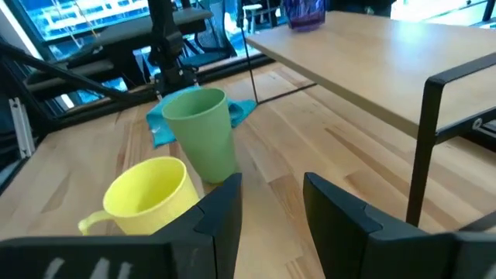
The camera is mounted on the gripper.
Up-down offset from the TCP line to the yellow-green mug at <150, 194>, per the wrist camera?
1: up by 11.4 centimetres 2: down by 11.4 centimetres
2: down by 11.4 centimetres
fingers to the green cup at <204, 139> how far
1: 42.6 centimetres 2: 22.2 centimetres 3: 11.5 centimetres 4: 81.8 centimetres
2: 22.2 centimetres
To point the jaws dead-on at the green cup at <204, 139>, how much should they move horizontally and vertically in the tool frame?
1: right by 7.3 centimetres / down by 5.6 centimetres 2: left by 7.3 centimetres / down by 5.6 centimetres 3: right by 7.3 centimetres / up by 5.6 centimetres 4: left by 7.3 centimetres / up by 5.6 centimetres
2: left by 7.3 centimetres / down by 5.6 centimetres
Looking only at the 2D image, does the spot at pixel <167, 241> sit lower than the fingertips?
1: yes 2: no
1: yes
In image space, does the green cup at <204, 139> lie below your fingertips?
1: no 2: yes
1: no
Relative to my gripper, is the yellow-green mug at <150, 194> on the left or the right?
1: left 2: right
1: left
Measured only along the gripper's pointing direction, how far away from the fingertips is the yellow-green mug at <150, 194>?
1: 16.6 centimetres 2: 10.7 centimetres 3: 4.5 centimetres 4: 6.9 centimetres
1: 16.6 centimetres
